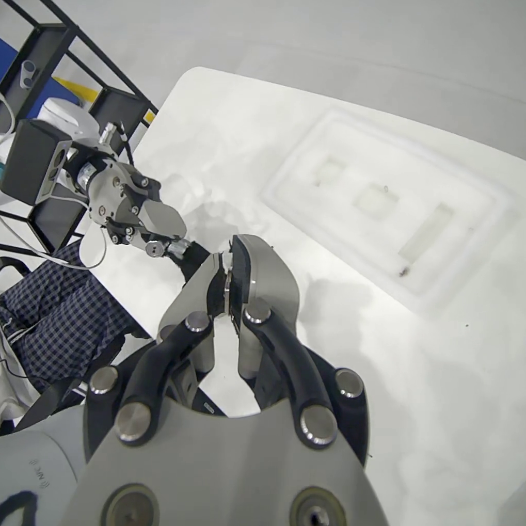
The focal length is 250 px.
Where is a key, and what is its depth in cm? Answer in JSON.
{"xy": [228, 279], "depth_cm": 12.1}
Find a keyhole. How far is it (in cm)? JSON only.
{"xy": [154, 248], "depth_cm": 27.1}
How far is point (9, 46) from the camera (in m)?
1.36
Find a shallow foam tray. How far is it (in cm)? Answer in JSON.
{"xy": [429, 279], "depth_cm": 33.4}
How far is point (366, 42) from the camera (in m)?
1.06
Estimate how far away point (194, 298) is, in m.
0.10
